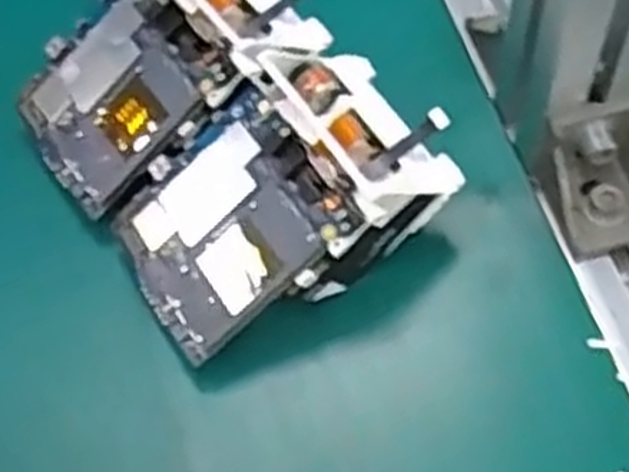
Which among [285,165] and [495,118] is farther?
[495,118]

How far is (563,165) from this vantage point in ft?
1.272

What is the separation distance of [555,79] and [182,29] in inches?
5.40

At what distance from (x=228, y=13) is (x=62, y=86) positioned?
73 mm

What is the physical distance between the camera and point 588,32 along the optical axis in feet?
1.149

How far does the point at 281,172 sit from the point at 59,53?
11.6 cm

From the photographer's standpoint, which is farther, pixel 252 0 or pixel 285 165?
pixel 252 0

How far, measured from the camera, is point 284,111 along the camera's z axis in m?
0.391

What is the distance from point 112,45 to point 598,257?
0.202 m

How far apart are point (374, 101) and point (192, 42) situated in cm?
7.2

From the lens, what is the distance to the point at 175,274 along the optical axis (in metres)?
0.381

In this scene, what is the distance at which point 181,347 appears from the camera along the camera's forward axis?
376mm

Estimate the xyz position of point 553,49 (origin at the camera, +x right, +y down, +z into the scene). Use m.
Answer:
(0.080, -0.063, 0.360)

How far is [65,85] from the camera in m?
0.420

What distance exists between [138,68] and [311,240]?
4.02 inches

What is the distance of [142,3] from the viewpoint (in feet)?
1.339

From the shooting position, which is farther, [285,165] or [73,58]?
[73,58]

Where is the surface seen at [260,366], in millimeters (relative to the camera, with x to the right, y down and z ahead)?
(-20, 48, 396)

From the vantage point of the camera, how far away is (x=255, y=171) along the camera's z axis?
37.3 cm

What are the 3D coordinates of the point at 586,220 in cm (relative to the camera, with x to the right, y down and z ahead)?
(10.1, -0.6, 39.9)

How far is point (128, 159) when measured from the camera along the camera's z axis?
1.303ft
